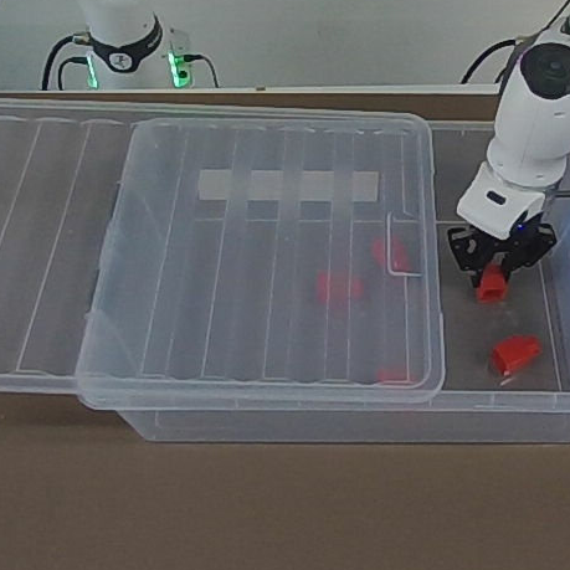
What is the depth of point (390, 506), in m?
0.863
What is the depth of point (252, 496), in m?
0.865
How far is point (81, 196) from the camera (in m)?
0.881
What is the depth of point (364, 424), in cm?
91.8
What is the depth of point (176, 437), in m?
0.903
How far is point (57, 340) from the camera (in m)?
0.773
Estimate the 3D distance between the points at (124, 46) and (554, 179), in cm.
79.7
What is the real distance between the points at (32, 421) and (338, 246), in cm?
42.6
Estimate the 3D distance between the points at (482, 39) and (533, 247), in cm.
113.1
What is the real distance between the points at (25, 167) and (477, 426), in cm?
62.2
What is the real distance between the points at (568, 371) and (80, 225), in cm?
61.4
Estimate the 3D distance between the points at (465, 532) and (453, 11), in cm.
138.2
